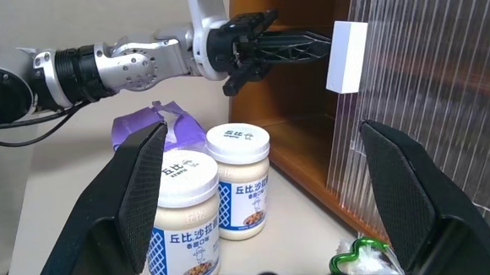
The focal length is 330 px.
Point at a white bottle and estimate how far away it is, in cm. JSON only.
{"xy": [238, 146], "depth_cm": 26.4}
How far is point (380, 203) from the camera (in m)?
0.09
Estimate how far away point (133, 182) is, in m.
0.08
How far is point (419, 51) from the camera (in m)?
0.21
